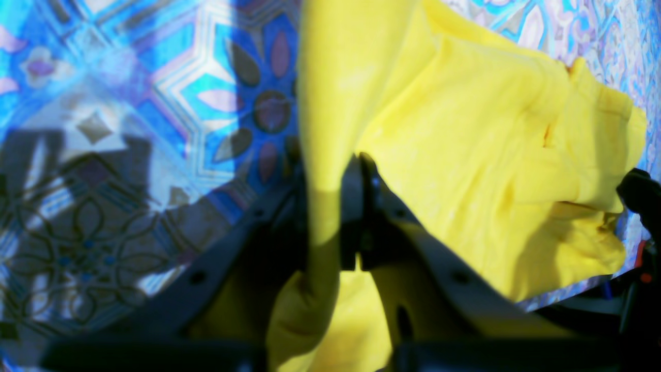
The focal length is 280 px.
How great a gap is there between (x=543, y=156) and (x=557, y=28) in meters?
0.101

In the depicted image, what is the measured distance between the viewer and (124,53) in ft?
0.290

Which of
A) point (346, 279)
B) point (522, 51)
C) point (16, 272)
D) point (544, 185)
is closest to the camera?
point (16, 272)

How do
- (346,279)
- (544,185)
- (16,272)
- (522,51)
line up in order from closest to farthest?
(16,272), (346,279), (522,51), (544,185)

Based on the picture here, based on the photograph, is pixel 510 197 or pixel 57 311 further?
pixel 510 197

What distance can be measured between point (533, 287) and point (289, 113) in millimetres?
271

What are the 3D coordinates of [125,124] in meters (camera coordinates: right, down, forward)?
(-0.070, -0.021, 0.092)

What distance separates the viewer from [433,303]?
0.066 metres

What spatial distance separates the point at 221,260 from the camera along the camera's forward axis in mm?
72

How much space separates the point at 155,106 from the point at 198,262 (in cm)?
5.8

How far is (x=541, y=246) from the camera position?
258mm

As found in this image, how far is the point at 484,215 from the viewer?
0.671 feet

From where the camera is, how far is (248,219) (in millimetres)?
89

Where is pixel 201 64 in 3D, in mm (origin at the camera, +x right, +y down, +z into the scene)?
(-48, -44, 100)

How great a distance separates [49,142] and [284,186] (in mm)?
72

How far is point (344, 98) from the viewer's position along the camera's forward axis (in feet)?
0.335

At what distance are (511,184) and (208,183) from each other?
219mm

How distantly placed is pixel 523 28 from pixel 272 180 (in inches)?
8.19

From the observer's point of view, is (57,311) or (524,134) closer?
(57,311)

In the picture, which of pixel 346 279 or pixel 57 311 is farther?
pixel 346 279

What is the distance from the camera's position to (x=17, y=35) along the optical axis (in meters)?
0.076

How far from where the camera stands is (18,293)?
0.285 ft

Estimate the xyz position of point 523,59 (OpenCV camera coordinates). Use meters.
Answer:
(0.124, -0.086, 0.185)
